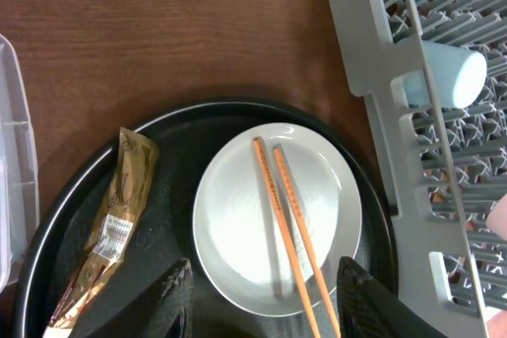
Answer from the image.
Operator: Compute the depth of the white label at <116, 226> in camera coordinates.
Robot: 0.239 m
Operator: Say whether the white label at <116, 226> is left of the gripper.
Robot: yep
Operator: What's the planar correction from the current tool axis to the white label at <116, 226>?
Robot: 0.113 m left, 0.077 m down
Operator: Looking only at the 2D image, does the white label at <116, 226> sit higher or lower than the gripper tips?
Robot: higher
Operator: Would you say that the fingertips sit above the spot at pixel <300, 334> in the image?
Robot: yep
